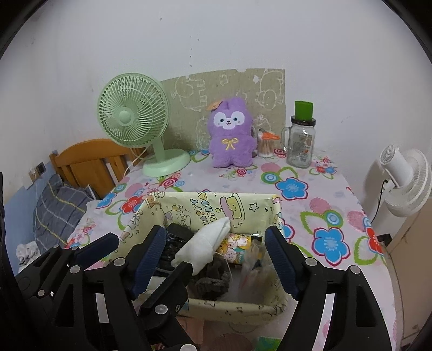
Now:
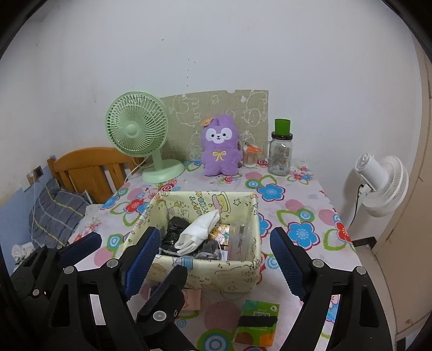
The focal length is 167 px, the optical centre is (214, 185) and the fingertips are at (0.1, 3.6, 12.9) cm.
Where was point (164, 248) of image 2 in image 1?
[158, 266]
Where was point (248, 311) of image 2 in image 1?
[263, 350]
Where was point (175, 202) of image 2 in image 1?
[173, 205]
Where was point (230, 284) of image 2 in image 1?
[241, 319]
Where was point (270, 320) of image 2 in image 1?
out of view
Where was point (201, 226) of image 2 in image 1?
[204, 245]
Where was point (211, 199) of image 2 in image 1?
[219, 202]
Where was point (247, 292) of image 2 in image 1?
[262, 325]
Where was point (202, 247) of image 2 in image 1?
[206, 271]
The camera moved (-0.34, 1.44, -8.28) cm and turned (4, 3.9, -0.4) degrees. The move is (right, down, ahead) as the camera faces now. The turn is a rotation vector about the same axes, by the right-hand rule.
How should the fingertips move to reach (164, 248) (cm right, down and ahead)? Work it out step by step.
Same point in image 1: (158, 266)
Lens distortion: too large to triangulate
Depth ~ 28.0 cm
Right of the camera ~ -9.3 cm
Down from the camera ~ 11.6 cm
Offset = (right, down, depth) - fingertips = (-9.3, 11.6, 28.0) - (0.1, 3.6, 12.9) = (-9.4, 8.0, 15.1) cm
Is that point where the fingertips would close? no
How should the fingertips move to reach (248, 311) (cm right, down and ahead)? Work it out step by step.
Same point in image 1: (263, 350)
Lens distortion: too large to triangulate
Depth ~ 18.0 cm
Right of the camera ~ 4.8 cm
Down from the camera ~ 17.6 cm
Offset = (right, down, depth) - fingertips = (4.8, 17.6, 18.0) - (0.1, 3.6, 12.9) = (4.7, 14.0, 5.1) cm
Is that point where the fingertips would close? no
